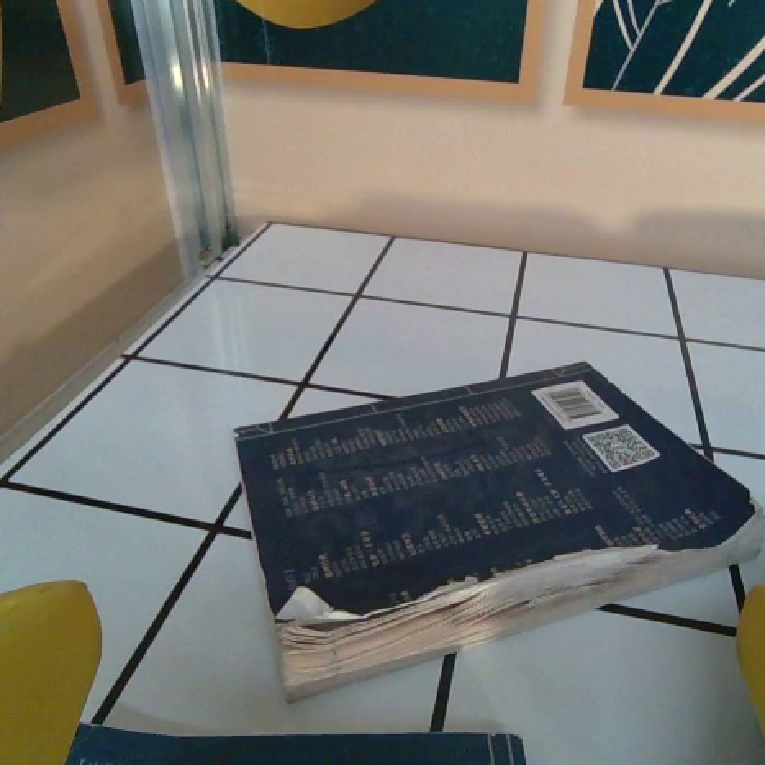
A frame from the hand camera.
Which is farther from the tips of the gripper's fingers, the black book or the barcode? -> barcode
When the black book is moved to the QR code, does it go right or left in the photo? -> right
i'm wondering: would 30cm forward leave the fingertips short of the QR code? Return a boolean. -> False
